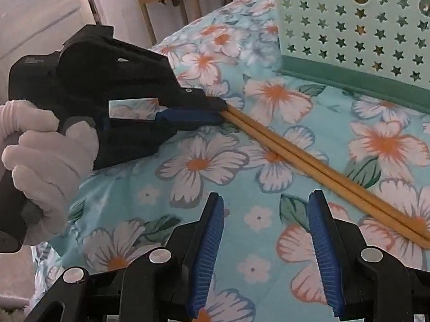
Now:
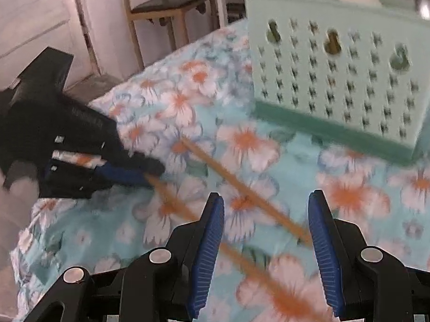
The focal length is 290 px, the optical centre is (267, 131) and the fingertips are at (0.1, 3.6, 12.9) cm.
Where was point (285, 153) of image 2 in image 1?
[317, 104]
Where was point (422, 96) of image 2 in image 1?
out of view
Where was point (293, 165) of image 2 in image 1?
[327, 115]
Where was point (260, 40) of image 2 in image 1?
out of view
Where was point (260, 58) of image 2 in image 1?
[286, 11]
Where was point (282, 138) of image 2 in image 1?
[312, 91]
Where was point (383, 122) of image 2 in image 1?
[415, 70]
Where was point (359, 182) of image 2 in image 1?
[395, 130]
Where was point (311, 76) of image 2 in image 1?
[339, 27]
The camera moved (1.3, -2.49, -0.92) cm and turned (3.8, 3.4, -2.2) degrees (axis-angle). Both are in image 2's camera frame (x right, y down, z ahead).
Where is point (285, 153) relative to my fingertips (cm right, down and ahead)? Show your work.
Same point in image 1: (317, 104)
Lens distortion: small
Corrected for the turn = (317, 104) rotated by (-3.8, -3.4, 2.2) degrees = (300, 125)
Parallax in y = 125 - 153 = -28 px
Pixels from centre = 125 - 131 = -6 px
Depth = (focal length * move down - pixels from centre * move ahead) / parallax = (290 * (-2.49) - (-6) * (-0.92)) / (-28) = (-722.1 - 5.52) / (-28) = -727.62 / (-28) = 26.0 cm
Right of the camera = (x - centre x) * depth / focal length = (285 - 267) * 26.0 / 290 = 1.6 cm
Down from the camera = (y - centre y) * depth / focal length = (153 - 131) * 26.0 / 290 = 2.0 cm
Offset = (right, down, depth) - fingertips = (1.6, 2.0, 26.0) - (0.1, 3.6, 12.9) = (1.5, -1.6, 13.1) cm
Is that point where the fingertips would close? no
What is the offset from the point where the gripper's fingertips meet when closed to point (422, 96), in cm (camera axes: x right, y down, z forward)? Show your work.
Same point in image 1: out of view, so can't triangulate
Depth by eye: about 20.6 cm
Right of the camera: about 12.3 cm
Down from the camera: about -2.7 cm
Offset = (right, down, depth) - fingertips = (12.3, -2.7, 20.6) - (0.1, 3.6, 12.9) = (12.2, -6.3, 7.7) cm
Is that point where the fingertips would close? no
